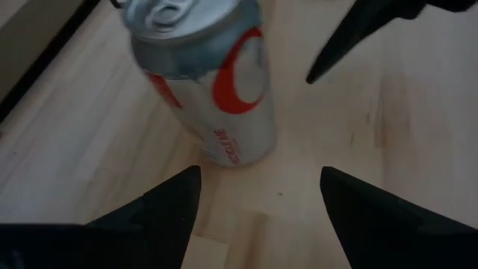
(1) fingers -> the can located at (205, 82): lateral, vertical, depth? (in centimetres)
Solution: 2.6 cm to the left, 4.1 cm up and 1.2 cm forward to get there.
